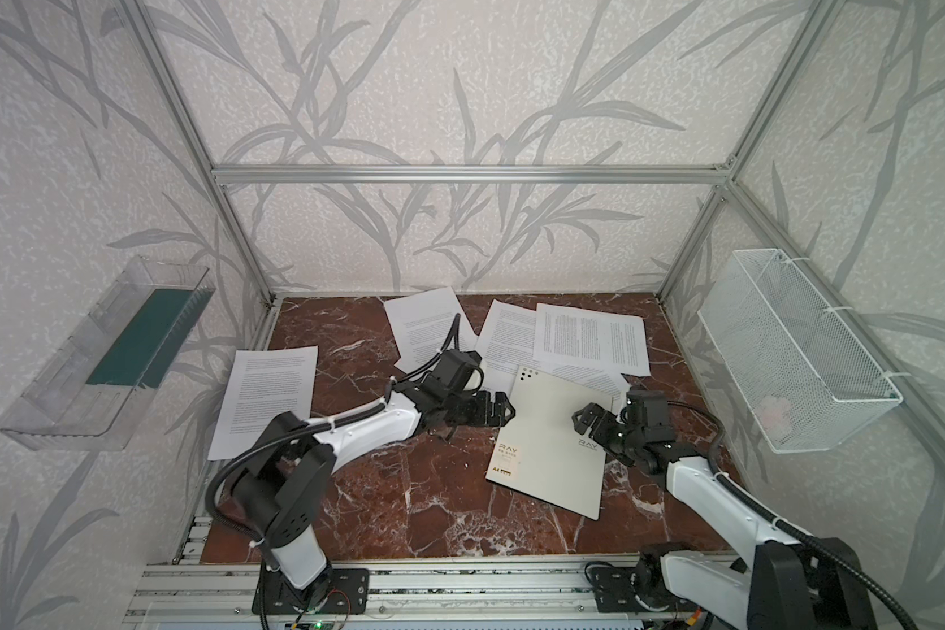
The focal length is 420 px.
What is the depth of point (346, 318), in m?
1.186
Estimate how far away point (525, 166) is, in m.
0.973
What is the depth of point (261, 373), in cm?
107.0
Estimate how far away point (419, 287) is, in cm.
125.6
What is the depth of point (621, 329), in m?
1.163
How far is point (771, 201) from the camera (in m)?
0.880
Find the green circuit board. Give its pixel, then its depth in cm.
(319, 628), 72.0 cm
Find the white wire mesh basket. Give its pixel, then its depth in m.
(794, 382), 0.800 m
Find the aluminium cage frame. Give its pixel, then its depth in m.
(220, 468), 0.929 m
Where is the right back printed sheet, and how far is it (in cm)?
(615, 342), 113.8 cm
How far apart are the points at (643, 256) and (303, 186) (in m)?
0.934
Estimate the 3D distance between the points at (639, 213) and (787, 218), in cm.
31.3
